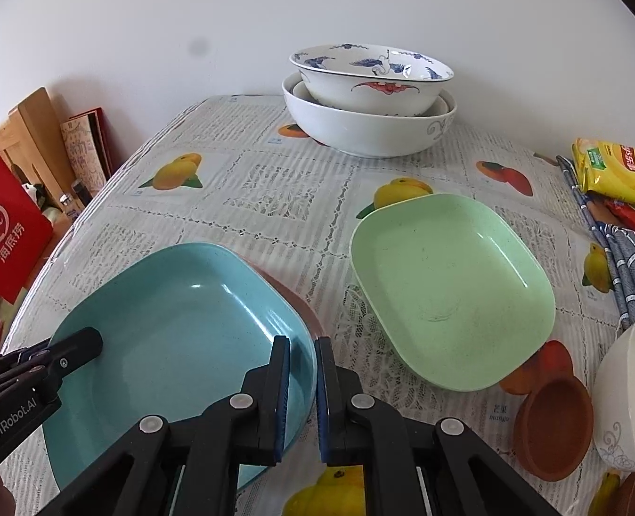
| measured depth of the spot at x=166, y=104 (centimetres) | 45.8 |
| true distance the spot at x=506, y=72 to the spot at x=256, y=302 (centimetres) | 45.5 |
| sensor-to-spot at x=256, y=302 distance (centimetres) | 14.2 |
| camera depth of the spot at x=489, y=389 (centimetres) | 15.3 |
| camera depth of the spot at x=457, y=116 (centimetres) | 37.2 |
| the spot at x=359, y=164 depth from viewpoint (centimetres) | 29.2 |
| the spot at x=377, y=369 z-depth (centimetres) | 16.6 |
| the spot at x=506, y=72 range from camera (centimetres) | 29.2 |
